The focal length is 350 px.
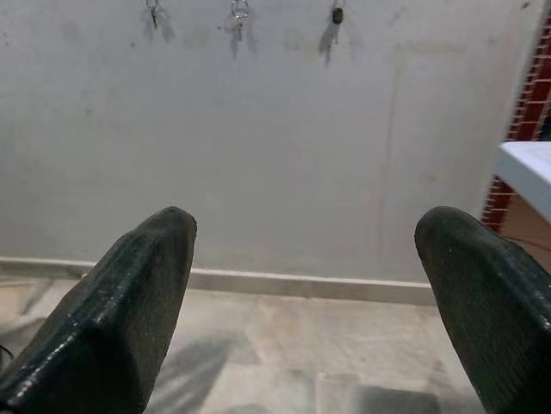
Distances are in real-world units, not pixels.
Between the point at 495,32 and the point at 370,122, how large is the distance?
1.120 feet

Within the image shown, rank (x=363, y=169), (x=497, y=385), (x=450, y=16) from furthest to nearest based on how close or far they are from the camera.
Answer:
(x=363, y=169), (x=450, y=16), (x=497, y=385)

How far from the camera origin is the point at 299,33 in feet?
2.83

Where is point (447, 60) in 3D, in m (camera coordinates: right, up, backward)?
(0.424, 0.344, -0.854)

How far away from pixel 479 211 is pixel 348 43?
0.60m

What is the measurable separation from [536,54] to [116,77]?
1.06 m

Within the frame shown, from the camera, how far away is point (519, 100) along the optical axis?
860 mm

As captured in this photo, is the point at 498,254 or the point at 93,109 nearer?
the point at 498,254

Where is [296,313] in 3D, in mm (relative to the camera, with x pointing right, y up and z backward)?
(77, -376, -1181)

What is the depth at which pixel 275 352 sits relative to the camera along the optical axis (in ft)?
3.46

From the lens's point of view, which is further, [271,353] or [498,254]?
[271,353]

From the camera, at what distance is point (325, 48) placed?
2.856ft

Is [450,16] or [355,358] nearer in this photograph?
[450,16]

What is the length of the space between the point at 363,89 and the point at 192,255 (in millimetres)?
891

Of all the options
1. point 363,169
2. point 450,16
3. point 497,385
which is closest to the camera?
point 497,385

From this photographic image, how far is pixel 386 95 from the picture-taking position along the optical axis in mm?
900

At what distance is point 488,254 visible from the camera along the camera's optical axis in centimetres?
7.2

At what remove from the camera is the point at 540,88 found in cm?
83.7

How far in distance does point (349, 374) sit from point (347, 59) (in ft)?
2.78

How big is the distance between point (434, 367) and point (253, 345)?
20.72 inches

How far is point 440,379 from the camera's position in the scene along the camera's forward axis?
0.96 metres

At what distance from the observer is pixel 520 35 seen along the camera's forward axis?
2.689ft

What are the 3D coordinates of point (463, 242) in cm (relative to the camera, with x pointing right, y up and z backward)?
(4.3, -0.9, -7.9)
